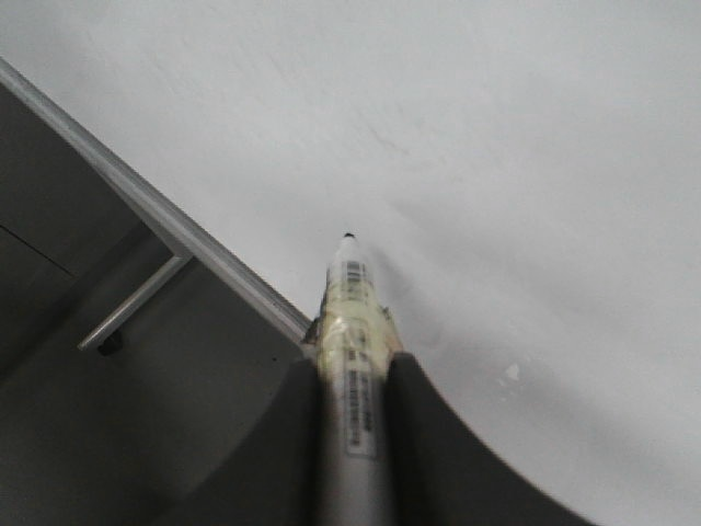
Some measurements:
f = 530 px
In this image, the depth of point 393,132 is roughly 20.6 cm.
In this image, the depth of point 149,50 is roughly 27.9 cm.
The distance of point 133,364 from point 149,50 is about 104.5 cm.
